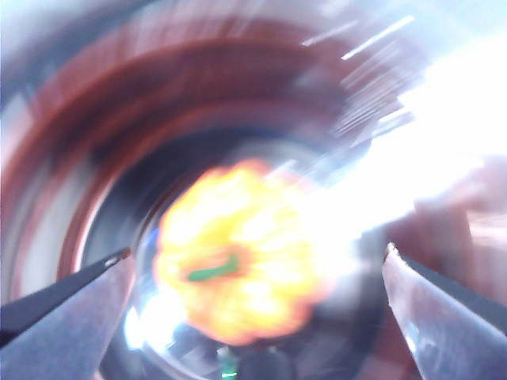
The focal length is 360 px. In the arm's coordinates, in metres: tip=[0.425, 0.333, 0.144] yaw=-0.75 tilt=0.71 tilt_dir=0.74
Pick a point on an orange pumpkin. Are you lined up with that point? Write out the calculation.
Orange pumpkin: pixel (238, 270)
Where the gripper would land, going straight down: (256, 263)
Error right in the image ≈ -0.006 m
Error up in the image ≈ -0.003 m
Image right, in the arm's axes = (cos(yaw), sin(yaw)) = (cos(-0.75), sin(-0.75)) = (0.732, -0.682)
Image up, in the arm's axes = (-sin(yaw), cos(yaw)) = (0.682, 0.732)
Move = error right × image right + error up × image up = -0.006 × (0.732, -0.682) + (-0.003) × (0.682, 0.732) = (-0.006, 0.002) m
New position = tip + move = (0.425, 0.333) + (-0.006, 0.002) = (0.419, 0.335) m
Distance to move = √((-0.006)² + 0.002²) = 0.006 m
Lined up (within 0.02 m)? 0.006 < 0.02, so yes
